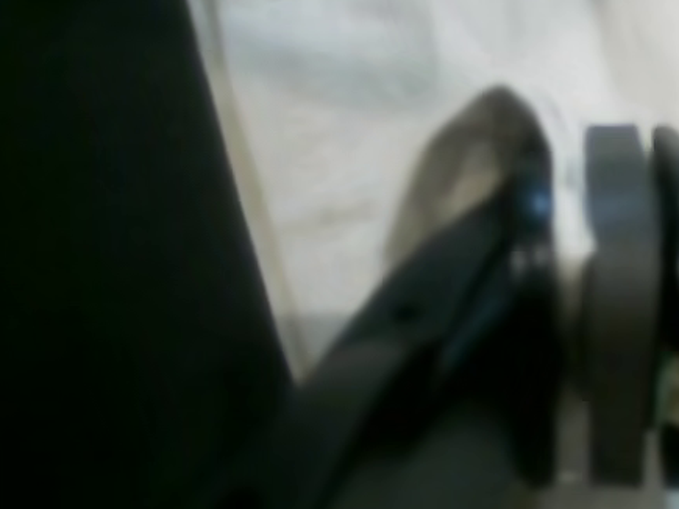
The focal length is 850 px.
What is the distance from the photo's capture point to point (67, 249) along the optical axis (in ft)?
0.535

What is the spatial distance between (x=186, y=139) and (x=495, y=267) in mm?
74

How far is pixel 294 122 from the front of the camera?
14.6 centimetres

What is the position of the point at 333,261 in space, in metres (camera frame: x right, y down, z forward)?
(0.000, 0.001, 0.145)

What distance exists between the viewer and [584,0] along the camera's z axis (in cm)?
13.1

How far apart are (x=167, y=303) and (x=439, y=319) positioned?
8.0cm

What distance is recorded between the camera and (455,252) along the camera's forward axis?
9.7cm

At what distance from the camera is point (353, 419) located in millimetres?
74

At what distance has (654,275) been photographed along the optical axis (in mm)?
91

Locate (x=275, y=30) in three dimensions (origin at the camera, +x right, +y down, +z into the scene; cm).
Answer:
(-0.9, -3.6, 14.6)

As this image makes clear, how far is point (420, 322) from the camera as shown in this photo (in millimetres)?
86

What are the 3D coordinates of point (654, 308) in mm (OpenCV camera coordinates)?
(35, 6, 92)

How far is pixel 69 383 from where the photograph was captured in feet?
0.543

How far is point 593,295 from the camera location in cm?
9.4

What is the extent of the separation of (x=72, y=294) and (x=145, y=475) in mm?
33
